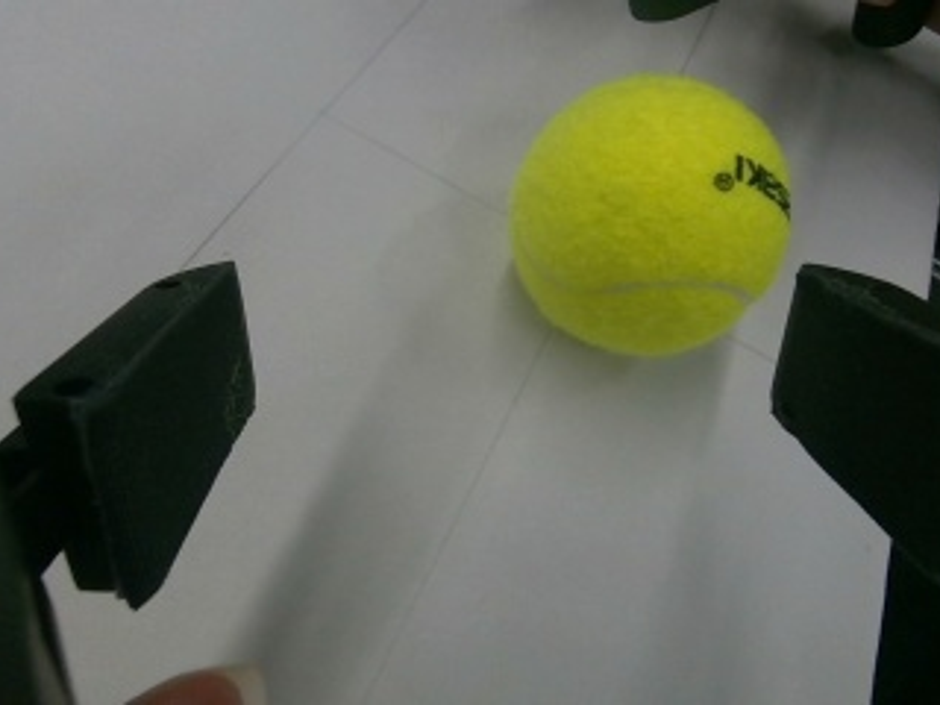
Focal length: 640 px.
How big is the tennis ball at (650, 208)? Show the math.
Real span ≈ 6.2 cm
Opposite edges: (650, 74), (650, 353)
Apparent span = 353 - 74 = 279 px
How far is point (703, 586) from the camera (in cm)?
15.8
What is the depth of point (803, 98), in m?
0.248
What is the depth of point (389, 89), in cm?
20.6
